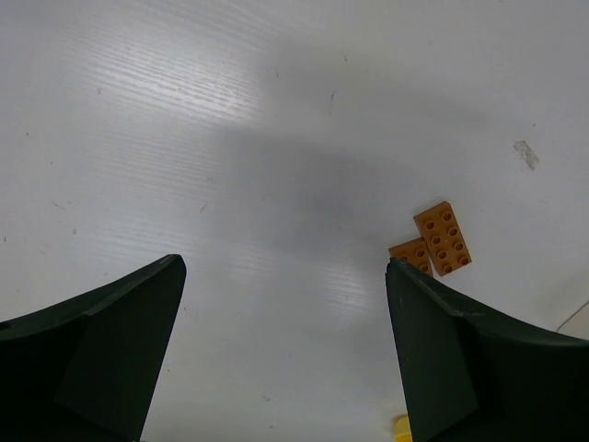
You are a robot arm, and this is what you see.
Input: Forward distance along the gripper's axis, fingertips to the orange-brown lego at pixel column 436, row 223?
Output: About 11.7 centimetres
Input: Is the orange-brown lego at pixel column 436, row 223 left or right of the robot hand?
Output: Right
